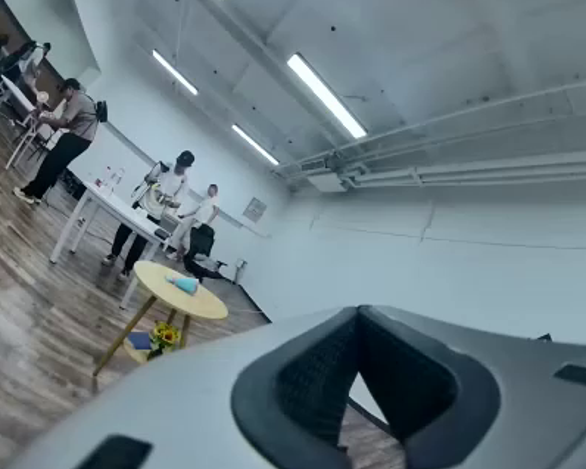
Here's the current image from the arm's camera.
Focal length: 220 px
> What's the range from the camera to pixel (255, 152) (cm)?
718
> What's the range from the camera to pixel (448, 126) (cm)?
284
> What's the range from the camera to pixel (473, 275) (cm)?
224
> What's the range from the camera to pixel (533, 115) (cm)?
166
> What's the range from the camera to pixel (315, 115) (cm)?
420
